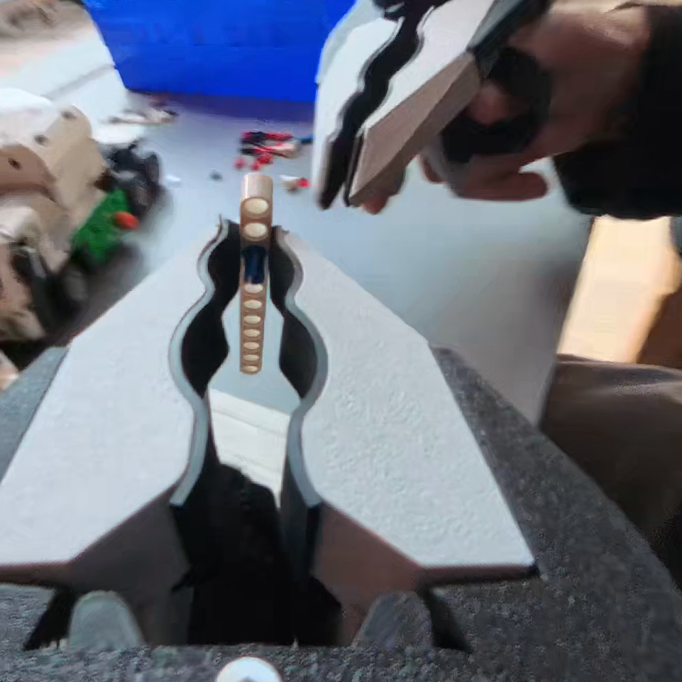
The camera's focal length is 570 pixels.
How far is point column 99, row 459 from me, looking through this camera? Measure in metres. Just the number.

0.074

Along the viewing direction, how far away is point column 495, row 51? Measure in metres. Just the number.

0.204

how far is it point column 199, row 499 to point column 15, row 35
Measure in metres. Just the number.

5.291

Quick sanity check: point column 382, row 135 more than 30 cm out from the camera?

Nope.

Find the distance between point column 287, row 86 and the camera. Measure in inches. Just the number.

20.4

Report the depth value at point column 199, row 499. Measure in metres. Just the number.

0.071

